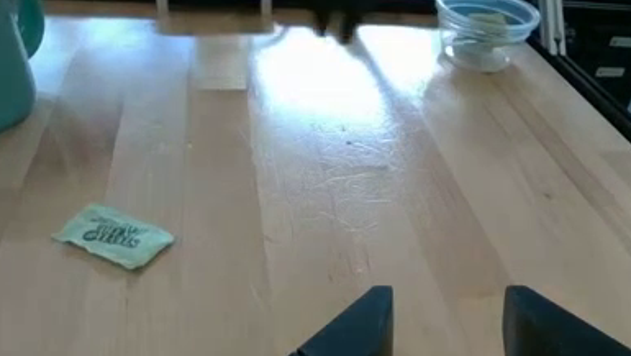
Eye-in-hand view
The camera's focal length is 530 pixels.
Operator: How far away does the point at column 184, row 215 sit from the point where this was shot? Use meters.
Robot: 0.335 m.
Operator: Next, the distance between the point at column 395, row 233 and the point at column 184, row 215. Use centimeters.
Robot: 13.0 cm.
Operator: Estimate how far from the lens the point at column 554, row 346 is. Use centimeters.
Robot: 7.1 cm.
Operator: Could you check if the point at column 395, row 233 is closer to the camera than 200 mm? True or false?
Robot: False.
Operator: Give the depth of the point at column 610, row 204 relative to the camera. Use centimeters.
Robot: 36.7 cm.
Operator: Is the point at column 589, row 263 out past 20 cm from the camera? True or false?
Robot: True.
